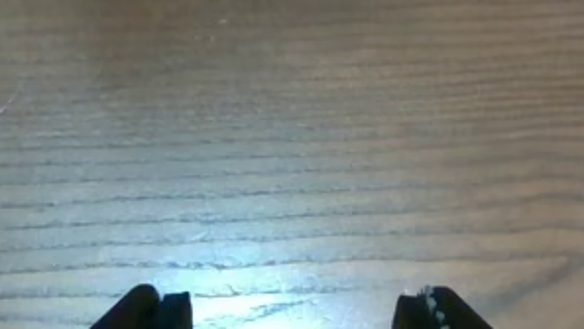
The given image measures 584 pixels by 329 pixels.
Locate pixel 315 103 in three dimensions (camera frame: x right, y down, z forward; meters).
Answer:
(0.008, -0.021, 0.217)

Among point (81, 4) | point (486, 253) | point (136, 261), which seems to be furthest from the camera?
point (486, 253)

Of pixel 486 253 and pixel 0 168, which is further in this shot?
pixel 486 253

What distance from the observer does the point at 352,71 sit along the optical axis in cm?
21.7

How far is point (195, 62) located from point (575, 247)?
160 millimetres

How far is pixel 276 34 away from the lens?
0.687ft

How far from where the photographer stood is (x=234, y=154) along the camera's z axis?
21.5 cm

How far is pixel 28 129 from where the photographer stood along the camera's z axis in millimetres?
200

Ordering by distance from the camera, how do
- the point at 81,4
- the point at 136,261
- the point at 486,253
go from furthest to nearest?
the point at 486,253, the point at 136,261, the point at 81,4

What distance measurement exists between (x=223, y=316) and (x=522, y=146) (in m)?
0.123

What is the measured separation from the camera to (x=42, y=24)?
0.194 metres

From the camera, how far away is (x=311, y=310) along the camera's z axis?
9.12 inches

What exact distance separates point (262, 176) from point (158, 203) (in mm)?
36

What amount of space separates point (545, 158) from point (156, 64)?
0.477ft

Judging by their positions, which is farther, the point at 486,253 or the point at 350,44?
the point at 486,253

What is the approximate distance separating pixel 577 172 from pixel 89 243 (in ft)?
0.583

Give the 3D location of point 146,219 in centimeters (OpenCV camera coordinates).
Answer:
(-4.8, 1.8, 21.3)

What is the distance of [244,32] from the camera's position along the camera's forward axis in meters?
0.207

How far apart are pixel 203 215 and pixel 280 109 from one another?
4.4 centimetres

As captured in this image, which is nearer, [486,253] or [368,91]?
[368,91]

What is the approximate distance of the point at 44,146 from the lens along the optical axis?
0.202m

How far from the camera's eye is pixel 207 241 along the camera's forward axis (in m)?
0.219

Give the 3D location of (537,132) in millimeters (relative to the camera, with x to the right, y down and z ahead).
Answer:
(91, -12, 236)
